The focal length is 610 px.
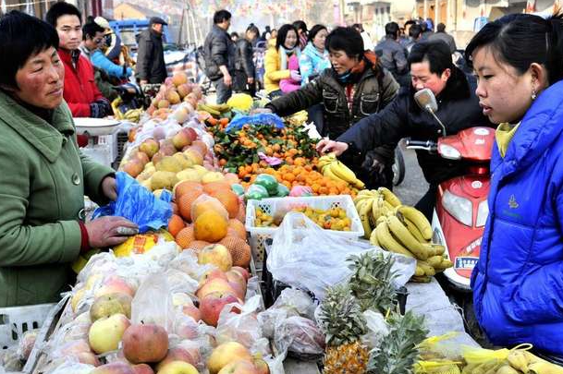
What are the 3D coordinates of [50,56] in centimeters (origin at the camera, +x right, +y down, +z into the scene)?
(-92, -52, 244)

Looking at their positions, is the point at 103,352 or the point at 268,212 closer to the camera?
the point at 103,352

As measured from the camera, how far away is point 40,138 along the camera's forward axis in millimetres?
2440

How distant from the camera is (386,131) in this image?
14.2 ft

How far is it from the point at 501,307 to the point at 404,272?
0.80m

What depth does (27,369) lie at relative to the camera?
203cm

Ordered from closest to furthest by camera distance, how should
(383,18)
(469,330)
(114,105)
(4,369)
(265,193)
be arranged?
1. (4,369)
2. (469,330)
3. (265,193)
4. (114,105)
5. (383,18)

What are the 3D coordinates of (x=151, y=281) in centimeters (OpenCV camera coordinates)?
(-46, 33, 215)

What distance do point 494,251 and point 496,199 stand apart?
18cm

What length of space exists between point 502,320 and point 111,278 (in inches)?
56.8

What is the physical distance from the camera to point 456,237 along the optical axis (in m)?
3.80

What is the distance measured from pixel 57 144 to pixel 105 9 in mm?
58647

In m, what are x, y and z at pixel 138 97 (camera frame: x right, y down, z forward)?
(-2.21, -1.38, 9.46)

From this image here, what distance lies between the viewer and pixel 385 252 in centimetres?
289

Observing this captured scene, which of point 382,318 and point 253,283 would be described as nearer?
point 382,318

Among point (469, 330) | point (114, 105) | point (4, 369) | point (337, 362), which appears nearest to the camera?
point (337, 362)

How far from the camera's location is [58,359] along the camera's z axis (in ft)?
6.26

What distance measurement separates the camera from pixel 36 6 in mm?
30832

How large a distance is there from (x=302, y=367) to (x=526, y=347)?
79cm

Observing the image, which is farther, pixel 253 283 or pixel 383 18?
pixel 383 18

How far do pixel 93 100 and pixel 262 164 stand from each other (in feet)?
7.08

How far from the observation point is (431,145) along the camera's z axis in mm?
3865

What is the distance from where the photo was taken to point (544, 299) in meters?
1.95
